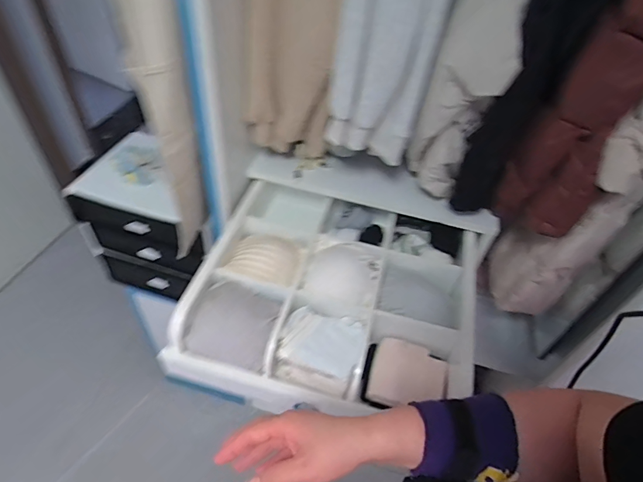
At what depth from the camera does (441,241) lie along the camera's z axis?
78.8 centimetres

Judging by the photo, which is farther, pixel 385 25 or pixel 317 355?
pixel 317 355

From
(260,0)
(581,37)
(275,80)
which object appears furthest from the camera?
(275,80)

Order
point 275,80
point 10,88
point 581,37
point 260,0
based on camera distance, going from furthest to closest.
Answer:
point 10,88
point 275,80
point 260,0
point 581,37

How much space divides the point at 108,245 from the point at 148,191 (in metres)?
0.216

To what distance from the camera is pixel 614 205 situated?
0.688m

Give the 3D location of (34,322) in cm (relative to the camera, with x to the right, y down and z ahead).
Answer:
(-115.2, 32.7, 164.1)

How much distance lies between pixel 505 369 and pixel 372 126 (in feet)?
2.531

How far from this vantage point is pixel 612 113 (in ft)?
1.858

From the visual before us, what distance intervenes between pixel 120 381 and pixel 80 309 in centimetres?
34.5

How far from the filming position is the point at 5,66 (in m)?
1.511

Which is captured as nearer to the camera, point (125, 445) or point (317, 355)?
point (317, 355)

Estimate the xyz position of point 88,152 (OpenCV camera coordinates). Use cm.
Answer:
(-121.4, -45.9, 213.3)

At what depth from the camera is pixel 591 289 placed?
0.878m

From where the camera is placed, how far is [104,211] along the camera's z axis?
88.8 cm

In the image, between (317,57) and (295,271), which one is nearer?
(317,57)

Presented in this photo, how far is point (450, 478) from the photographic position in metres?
0.389

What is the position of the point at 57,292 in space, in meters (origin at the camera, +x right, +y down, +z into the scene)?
(-1.097, 0.215, 1.699)

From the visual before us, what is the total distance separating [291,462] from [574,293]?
0.816 m

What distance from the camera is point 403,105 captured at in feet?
2.076

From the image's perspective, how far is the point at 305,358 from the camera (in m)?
0.628

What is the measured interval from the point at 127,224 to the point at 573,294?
1.004 meters

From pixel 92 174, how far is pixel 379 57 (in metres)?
0.696
